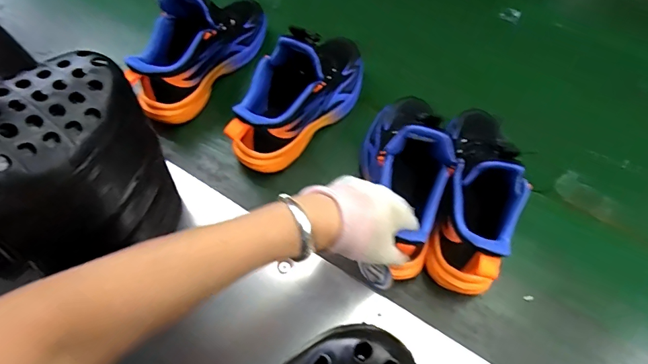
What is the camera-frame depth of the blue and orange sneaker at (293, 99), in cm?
53.9
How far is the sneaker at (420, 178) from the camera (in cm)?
47.0
